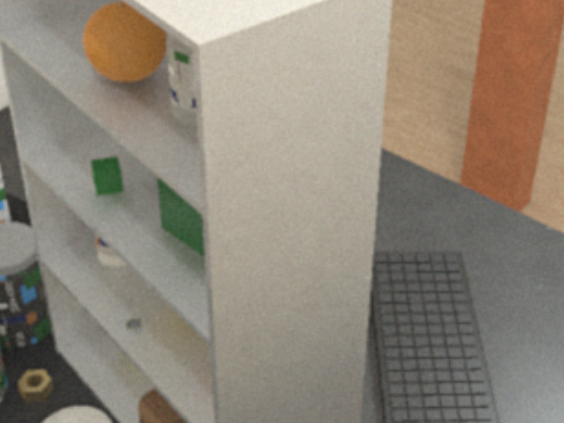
<question>How much distance lies between the keyboard at [433, 370] and the cylinder at [158, 416], point to point? Reply in plain English.</question>
<answer>That's roughly 324 mm.</answer>
<question>How far apart are the surface at [260, 2] and the surface at [24, 295] in real space, point to point? Reply in plain English.</question>
<answer>Roughly 610 mm.</answer>
<question>Camera distance of the keyboard at [433, 370]? Reply in plain English.</question>
<answer>About 1206 mm.</answer>
<question>distance camera the cylinder at [158, 416]
Reply in plain English.</question>
<answer>1135 mm or so.</answer>
<question>What distance is the surface at [24, 295] from the camera at? Reply in plain English.</question>
<answer>Maybe 1206 mm.</answer>
<question>So how far away from us is the surface at [151, 83] in this picture? Reply in plain English.</question>
<answer>The surface at [151, 83] sits about 908 mm away.</answer>
<question>Distance from camera: which is greater, the surface at [260, 2] or the surface at [54, 411]? Reply in plain English.</question>
<answer>That's the surface at [54, 411].</answer>
<question>Is the surface at [108, 11] located more distant from the camera compared to the surface at [460, 260]?</question>
<answer>no</answer>
